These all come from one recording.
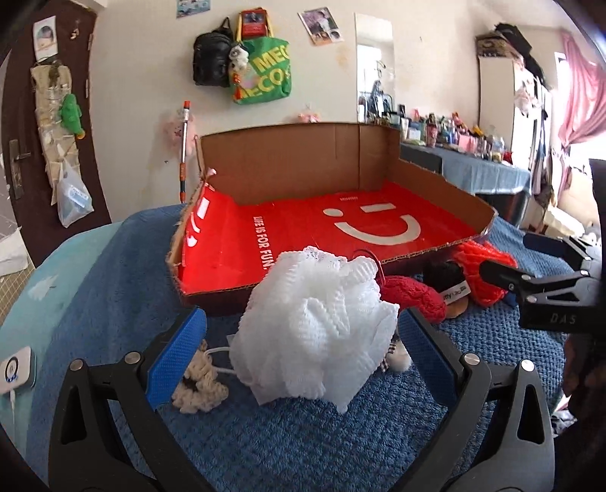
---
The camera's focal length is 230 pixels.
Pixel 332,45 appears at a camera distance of one hundred five centimetres.
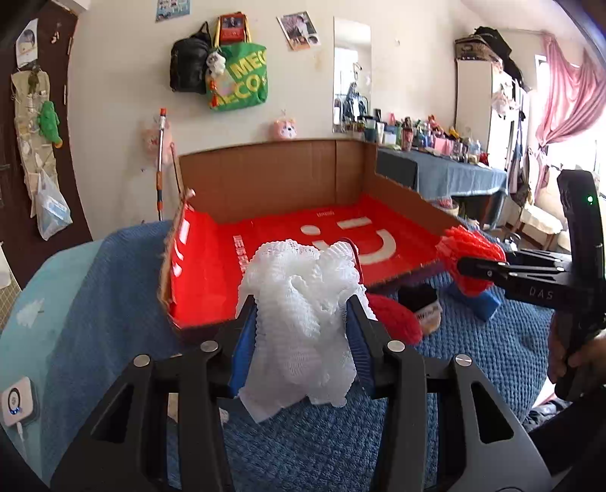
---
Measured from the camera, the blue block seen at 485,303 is twenty-one centimetres away.
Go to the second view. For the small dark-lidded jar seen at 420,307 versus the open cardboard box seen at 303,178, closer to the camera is the small dark-lidded jar.
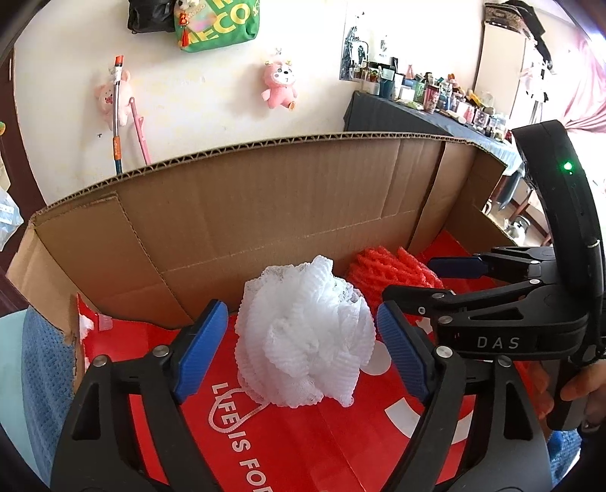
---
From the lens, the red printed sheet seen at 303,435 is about twelve centimetres away.
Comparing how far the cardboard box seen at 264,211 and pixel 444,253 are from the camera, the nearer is the cardboard box seen at 264,211.
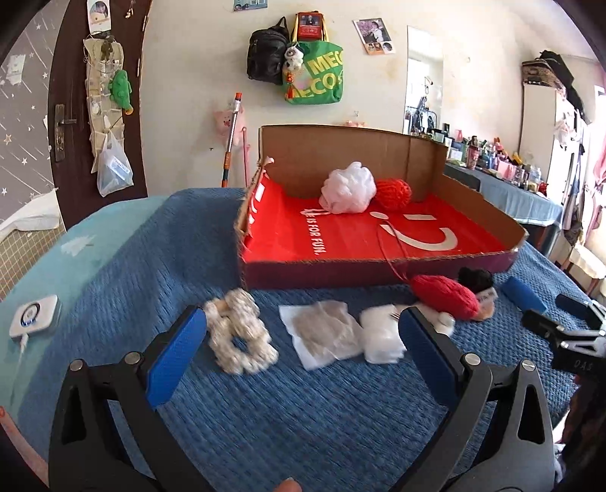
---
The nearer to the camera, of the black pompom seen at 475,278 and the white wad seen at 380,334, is the white wad.
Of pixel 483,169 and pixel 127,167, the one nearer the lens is pixel 127,167.
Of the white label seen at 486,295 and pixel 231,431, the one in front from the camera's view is pixel 231,431.
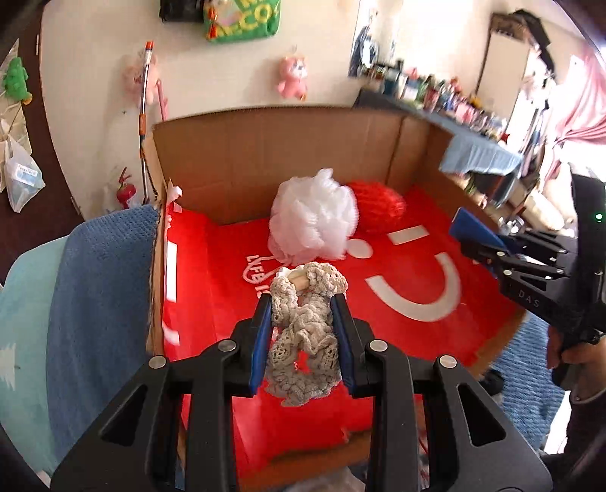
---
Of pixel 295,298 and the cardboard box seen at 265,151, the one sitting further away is the cardboard box seen at 265,151.
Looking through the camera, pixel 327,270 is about twelve centimetres away.
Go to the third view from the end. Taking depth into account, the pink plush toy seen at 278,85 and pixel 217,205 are ninety-eight centimetres apart.
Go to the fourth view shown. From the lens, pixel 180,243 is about twenty-eight centimetres away.
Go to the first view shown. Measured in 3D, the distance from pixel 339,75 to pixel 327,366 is one hundred fifty-four centimetres.
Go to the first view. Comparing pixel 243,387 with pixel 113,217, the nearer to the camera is pixel 243,387.
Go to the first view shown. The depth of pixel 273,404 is thirteen centimetres.
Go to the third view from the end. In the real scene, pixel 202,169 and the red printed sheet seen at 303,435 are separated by seventeen centimetres, point to point.
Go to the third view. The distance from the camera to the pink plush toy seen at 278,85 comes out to eighty-four centimetres.
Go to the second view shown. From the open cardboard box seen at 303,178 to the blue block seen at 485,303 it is thirty-six centimetres.
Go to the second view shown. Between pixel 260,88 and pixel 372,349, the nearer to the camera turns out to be pixel 372,349.
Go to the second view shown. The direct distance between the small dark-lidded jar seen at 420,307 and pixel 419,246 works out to fifteen centimetres.
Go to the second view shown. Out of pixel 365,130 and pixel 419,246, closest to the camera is pixel 419,246.
